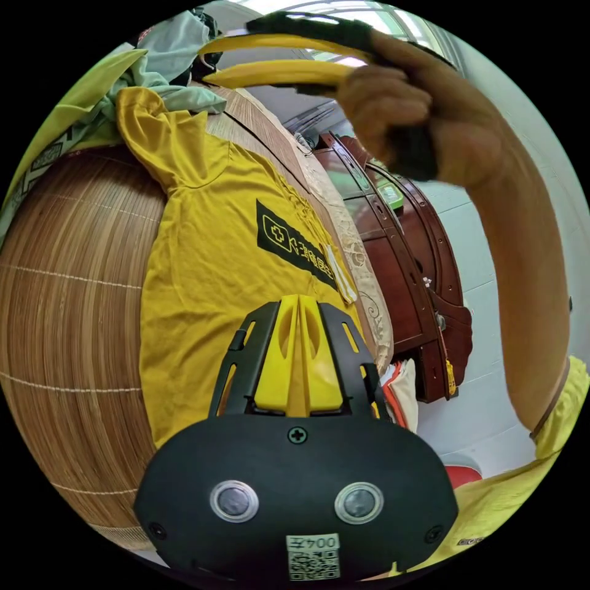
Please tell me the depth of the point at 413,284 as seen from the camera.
0.770m

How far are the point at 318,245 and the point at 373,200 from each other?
0.775m

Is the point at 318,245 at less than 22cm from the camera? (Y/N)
N

